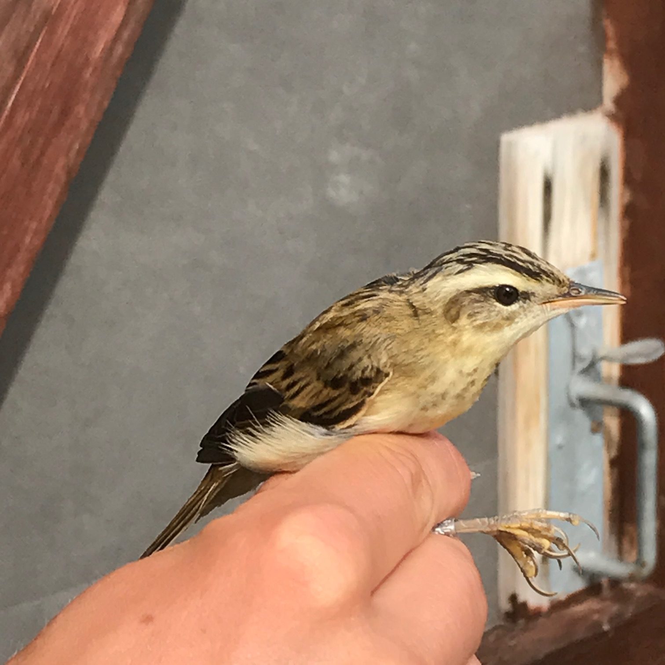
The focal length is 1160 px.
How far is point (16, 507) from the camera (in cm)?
43.7
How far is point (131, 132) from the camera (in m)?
0.427
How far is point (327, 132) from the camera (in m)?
0.468
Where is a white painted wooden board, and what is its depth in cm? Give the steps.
Pixel: (566, 235)
Opposite edges: (510, 606), (578, 115)
Size in pixels = sqrt((578 - 510)**2 + (606 - 115)**2) = 496 px
True size ~ 23.0 cm
Depth = focal length * true size / size in pixels = 1160 * 23.0 / 496 = 53.8 cm
